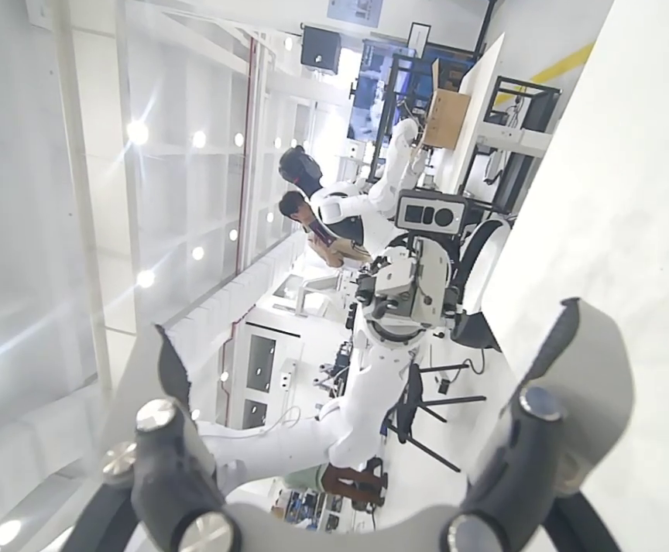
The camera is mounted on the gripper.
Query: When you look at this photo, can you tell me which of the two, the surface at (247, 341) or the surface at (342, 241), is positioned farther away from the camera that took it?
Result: surface at (247, 341)
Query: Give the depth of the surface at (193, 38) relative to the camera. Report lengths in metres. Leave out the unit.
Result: 4.45
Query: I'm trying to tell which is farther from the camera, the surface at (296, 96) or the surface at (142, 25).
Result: surface at (296, 96)
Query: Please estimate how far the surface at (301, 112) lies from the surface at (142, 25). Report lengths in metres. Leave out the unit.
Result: 2.40
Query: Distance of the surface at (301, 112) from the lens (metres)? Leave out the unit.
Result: 5.73
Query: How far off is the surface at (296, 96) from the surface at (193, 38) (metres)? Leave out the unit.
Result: 1.62
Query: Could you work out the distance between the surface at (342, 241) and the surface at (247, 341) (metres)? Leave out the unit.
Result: 4.21
